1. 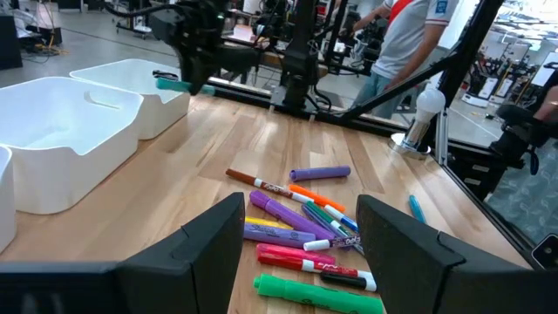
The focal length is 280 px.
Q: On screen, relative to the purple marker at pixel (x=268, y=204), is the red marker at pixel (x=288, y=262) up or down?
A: Down.
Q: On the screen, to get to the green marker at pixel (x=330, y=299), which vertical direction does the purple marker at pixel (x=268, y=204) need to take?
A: Down.
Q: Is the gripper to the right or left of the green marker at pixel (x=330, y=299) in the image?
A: Left.
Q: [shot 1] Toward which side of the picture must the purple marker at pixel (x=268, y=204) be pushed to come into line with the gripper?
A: Right.
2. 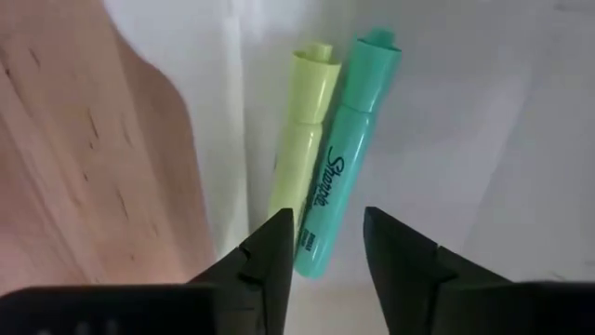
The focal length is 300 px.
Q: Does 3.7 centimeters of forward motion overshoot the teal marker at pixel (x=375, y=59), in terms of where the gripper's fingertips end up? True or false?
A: True.
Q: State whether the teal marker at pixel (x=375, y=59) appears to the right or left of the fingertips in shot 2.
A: Right.
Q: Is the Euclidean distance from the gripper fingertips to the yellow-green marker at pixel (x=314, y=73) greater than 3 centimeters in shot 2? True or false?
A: True.
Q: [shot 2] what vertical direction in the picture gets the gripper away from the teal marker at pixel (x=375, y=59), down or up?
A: Down.
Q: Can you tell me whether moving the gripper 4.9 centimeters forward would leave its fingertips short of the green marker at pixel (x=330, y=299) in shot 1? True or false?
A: True.
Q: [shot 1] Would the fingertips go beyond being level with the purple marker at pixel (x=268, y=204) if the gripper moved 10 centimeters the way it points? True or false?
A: False.
